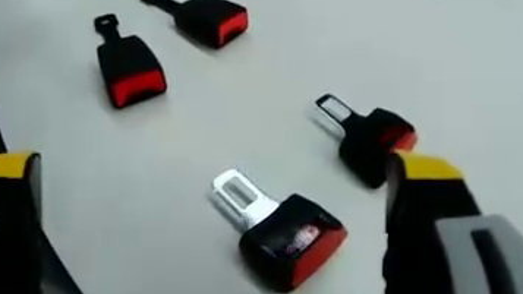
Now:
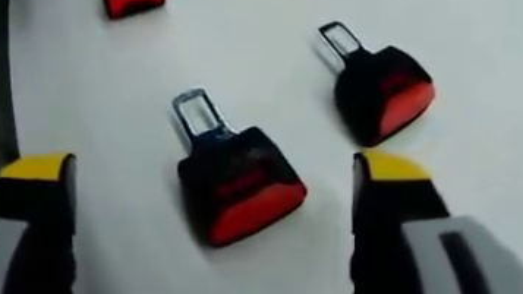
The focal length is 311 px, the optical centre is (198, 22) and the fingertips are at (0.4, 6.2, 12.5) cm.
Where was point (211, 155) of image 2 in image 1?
[265, 224]
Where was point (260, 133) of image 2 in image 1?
[299, 197]
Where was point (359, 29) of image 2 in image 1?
[344, 96]
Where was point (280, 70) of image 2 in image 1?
[290, 142]
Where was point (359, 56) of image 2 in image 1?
[354, 120]
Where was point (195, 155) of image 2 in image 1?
[251, 227]
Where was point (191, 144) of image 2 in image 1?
[240, 219]
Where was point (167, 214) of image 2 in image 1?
[236, 280]
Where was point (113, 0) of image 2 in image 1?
[118, 91]
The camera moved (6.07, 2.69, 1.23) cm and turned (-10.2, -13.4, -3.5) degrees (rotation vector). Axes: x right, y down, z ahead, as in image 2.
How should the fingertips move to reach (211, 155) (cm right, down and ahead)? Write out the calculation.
In image 1: (265, 224)
Lens distortion: too large to triangulate
Estimated depth ≈ 13.2 cm
Right of the camera ≈ 0.6 cm
Down from the camera ≈ 6.1 cm
Offset = (right, down, depth) - fingertips = (0.6, 6.1, 13.2) - (0.4, 6.2, 12.5) = (0.2, -0.1, 0.7) cm
Would closing now pinch that exact spot? maybe
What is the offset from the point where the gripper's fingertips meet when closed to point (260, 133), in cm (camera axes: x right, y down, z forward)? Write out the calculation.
In image 1: (299, 197)
Lens distortion: too large to triangulate
Estimated depth ≈ 13.8 cm
Right of the camera ≈ 2.9 cm
Down from the camera ≈ 5.3 cm
Offset = (right, down, depth) - fingertips = (2.9, 5.3, 13.8) - (0.4, 6.2, 12.5) = (2.5, -0.9, 1.3) cm
Would closing now pinch that exact spot? maybe
